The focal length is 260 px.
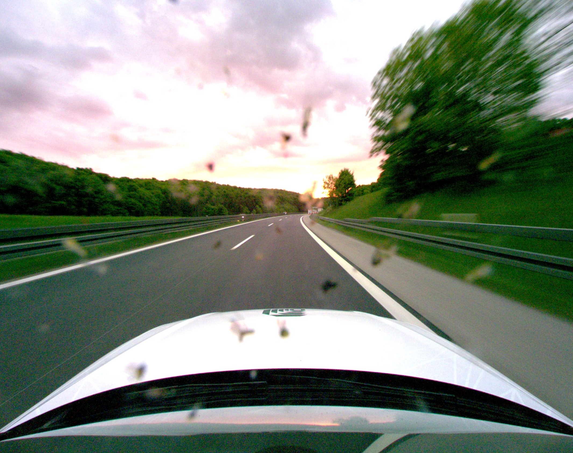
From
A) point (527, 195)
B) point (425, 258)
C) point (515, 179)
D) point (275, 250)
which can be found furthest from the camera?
point (515, 179)

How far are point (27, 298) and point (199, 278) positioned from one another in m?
3.01

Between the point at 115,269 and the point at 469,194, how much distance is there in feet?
56.5

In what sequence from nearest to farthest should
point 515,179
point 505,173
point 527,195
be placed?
1. point 527,195
2. point 515,179
3. point 505,173

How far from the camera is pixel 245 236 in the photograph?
54.2ft

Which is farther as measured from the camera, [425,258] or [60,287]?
[425,258]

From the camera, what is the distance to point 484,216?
11554 mm

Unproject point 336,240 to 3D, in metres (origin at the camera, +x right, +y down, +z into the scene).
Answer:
(2.59, 0.71, 13.79)

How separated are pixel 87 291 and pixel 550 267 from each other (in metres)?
8.10

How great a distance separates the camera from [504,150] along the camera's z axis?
1416 centimetres

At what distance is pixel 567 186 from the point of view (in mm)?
9910

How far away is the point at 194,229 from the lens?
22346mm

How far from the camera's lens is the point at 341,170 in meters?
59.3

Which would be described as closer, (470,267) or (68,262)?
(470,267)

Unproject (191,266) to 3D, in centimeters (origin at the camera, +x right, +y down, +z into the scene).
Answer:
(-270, 111, 747)

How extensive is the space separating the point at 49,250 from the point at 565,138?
82.8 ft

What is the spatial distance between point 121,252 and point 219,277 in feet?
20.1

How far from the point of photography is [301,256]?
30.1 ft

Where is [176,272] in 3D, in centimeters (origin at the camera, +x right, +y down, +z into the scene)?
(-283, 115, 673)

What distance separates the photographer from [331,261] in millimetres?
8132

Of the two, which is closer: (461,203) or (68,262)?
(68,262)

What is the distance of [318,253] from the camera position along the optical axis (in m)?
9.93

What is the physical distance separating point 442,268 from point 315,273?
316 centimetres
